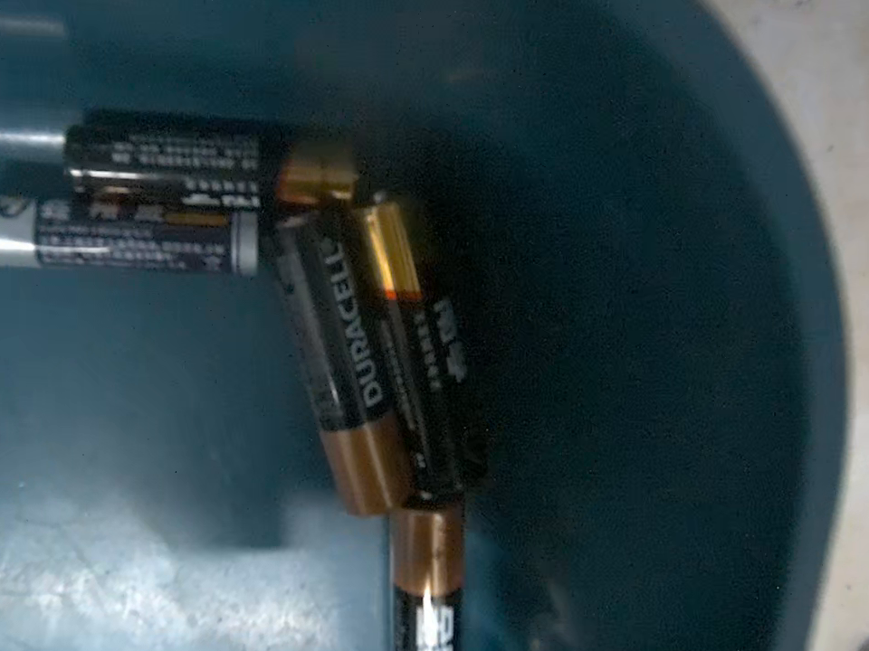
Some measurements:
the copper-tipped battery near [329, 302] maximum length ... 1.9 inches
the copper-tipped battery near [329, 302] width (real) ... 0.5 inches
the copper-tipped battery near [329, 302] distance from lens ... 3.9 inches
